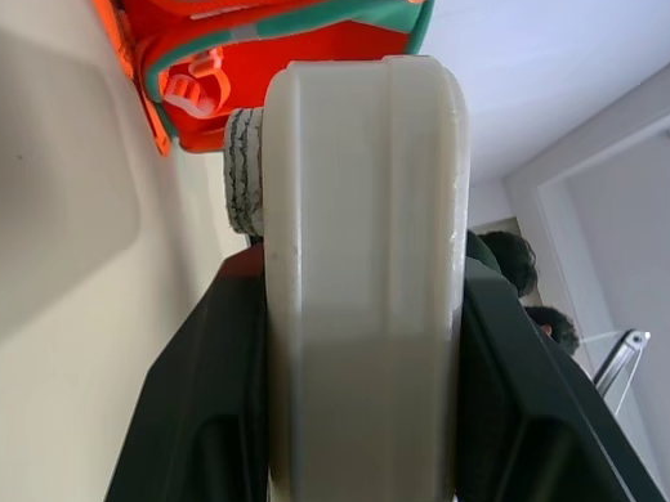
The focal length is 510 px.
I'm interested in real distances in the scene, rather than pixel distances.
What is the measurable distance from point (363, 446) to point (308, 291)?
0.073 ft

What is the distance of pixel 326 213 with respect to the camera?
2.63 inches

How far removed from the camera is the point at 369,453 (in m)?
0.069

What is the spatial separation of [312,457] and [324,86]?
0.050 m

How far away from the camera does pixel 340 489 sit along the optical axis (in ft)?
0.231

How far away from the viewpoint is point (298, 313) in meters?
0.067

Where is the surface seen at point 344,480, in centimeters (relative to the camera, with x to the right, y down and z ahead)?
(0.1, 3.1, 7.0)

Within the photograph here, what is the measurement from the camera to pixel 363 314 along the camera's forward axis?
67mm

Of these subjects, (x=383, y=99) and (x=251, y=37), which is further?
(x=251, y=37)

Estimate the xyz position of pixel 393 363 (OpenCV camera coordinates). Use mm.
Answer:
(8, 15, 67)

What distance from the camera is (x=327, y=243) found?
6.7cm

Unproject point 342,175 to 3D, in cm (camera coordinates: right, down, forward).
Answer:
(0.1, -1.0, 6.7)

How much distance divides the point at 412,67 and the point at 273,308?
1.48 inches

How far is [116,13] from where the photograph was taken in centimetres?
22.1

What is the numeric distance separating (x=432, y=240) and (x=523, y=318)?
1.7cm

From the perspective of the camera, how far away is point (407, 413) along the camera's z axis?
68 millimetres

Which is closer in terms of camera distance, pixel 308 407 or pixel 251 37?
pixel 308 407

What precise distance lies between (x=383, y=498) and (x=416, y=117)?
0.052 metres

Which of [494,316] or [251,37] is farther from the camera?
[251,37]

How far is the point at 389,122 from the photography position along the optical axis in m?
0.067
